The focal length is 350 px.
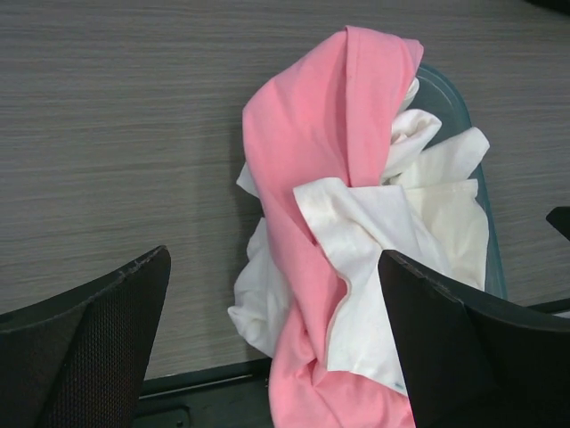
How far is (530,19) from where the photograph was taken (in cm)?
55.1

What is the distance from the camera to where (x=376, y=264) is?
0.925 feet

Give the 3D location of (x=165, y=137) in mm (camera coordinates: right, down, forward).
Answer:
(-137, -89, 397)

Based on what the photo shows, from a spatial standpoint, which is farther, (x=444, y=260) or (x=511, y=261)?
(x=511, y=261)

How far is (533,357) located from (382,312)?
0.236 meters

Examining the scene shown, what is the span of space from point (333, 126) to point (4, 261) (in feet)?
1.144

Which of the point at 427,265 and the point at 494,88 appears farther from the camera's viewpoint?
the point at 494,88

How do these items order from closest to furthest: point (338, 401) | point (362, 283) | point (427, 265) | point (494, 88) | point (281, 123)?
point (362, 283), point (338, 401), point (281, 123), point (427, 265), point (494, 88)

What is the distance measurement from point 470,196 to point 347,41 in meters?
0.202

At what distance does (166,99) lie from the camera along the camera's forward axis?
1.324ft

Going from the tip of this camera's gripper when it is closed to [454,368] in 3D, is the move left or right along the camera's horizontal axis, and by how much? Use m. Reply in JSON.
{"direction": "right", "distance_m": 0.047}

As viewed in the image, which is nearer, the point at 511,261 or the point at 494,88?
the point at 511,261

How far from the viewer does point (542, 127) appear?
525mm

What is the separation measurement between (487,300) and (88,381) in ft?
0.339

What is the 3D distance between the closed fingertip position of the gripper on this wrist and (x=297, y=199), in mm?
135

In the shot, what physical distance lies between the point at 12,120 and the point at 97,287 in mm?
372

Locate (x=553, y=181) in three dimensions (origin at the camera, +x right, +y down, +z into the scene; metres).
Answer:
(0.399, -0.051, 0.515)

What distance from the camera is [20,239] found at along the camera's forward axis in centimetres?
35.0

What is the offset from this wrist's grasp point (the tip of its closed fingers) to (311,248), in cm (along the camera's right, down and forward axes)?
(2.3, 0.7, 12.5)

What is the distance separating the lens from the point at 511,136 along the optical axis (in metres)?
0.509

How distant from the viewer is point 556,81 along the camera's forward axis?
54.5cm

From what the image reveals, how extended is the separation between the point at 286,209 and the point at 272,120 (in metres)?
0.089

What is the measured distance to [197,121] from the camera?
408 mm

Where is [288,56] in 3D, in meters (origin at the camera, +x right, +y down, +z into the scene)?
(0.003, -0.204, 0.446)

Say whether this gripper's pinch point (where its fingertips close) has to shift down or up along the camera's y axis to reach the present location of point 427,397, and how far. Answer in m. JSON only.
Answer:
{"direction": "down", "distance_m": 0.036}

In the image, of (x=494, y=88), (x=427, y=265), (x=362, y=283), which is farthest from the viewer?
(x=494, y=88)

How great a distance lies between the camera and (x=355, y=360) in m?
0.281
